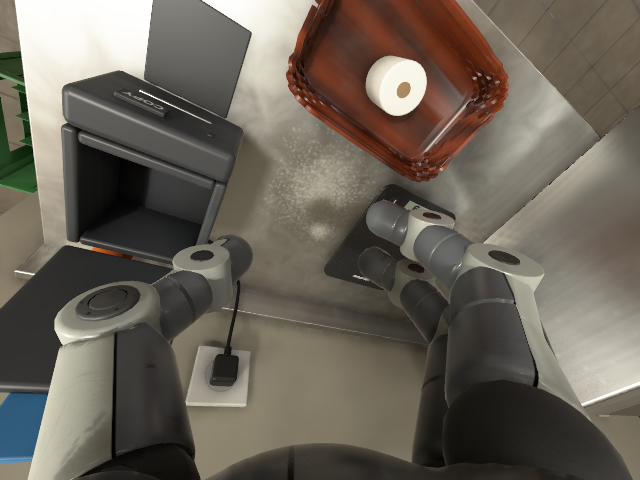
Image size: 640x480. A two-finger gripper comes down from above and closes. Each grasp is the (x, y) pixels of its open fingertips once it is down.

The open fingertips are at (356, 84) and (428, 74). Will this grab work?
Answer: Yes

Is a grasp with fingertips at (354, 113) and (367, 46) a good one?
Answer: No

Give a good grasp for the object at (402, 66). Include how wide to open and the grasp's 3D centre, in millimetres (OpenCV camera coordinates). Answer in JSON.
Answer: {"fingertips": [[376, 117], [410, 46]], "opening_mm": 74, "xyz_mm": [83, -178, 289]}

